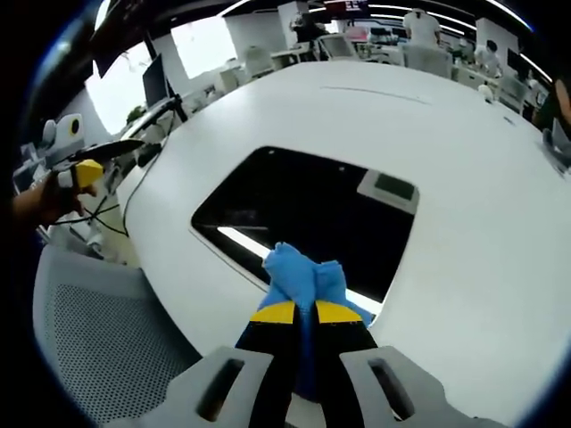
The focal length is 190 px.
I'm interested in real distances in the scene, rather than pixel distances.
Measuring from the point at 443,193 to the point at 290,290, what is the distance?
0.623ft

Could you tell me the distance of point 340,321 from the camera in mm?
80

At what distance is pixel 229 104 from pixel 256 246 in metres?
0.559

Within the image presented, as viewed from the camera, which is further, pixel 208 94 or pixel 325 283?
pixel 208 94

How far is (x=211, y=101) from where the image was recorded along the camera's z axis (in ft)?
11.716

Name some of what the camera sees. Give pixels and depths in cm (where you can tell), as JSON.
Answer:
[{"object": "grey mesh chair", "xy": [98, 330]}, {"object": "white table", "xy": [464, 187]}, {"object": "blue cleaning cloth", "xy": [302, 275], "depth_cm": 11.4}, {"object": "dark rectangular mirror", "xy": [303, 218]}]

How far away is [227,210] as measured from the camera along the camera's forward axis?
0.660 ft

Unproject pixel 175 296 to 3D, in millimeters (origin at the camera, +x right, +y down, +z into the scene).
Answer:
(-127, 82, 155)

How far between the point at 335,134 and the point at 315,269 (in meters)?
0.219

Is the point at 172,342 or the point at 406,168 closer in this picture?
the point at 172,342

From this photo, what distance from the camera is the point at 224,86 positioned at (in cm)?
329.4

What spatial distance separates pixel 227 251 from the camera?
0.556 feet

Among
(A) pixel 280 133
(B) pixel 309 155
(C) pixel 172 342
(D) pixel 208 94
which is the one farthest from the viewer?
(D) pixel 208 94

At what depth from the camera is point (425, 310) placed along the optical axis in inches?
4.19

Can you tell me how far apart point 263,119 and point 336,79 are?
33.6 cm

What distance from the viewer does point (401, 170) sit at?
192 mm

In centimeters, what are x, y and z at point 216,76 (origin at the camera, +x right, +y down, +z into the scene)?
(-194.6, -344.8, 328.1)

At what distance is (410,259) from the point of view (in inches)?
5.25
